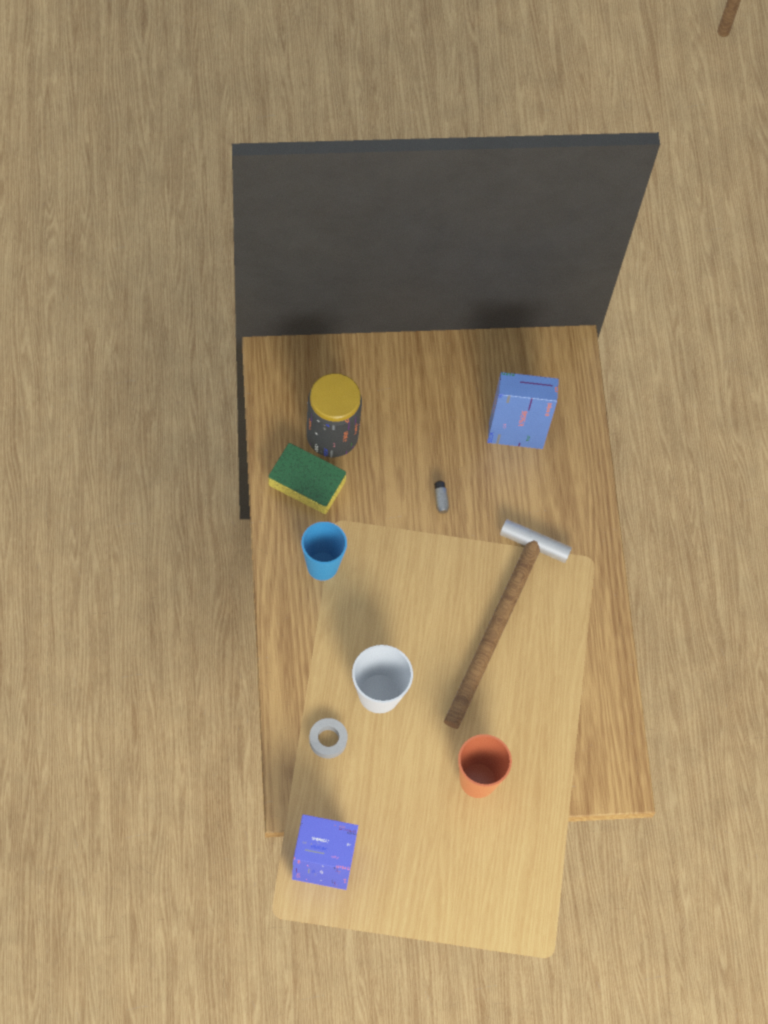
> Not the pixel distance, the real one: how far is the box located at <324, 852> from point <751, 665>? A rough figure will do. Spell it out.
one hundred thirty-five centimetres
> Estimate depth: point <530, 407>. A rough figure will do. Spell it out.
three hundred seventeen centimetres
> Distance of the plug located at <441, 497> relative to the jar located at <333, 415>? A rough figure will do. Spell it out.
twenty-three centimetres
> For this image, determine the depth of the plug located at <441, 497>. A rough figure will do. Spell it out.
three hundred twenty-three centimetres
